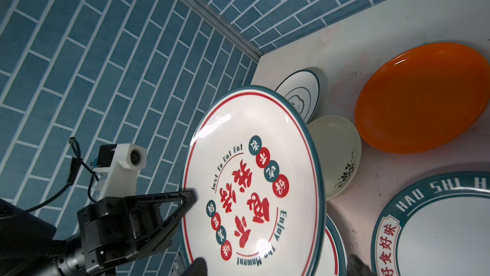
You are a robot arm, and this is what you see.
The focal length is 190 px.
Estimate the camera's range to the lettered plate near column 457, row 242. Answer in inches. Round it.

Approx. 8 inches.

Operator question: is the lettered plate near column 457, row 242 to the gripper's left in this view? (Y/N)

N.

